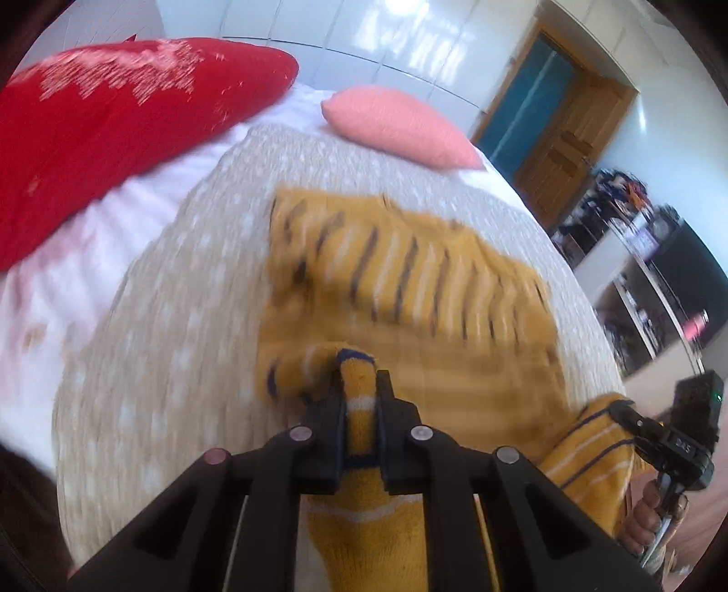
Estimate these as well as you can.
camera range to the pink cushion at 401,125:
0.50 m
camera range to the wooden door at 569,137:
1.69 m
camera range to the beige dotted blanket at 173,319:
0.19 m
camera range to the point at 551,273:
0.51 m
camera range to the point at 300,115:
0.63 m
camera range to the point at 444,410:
0.18 m
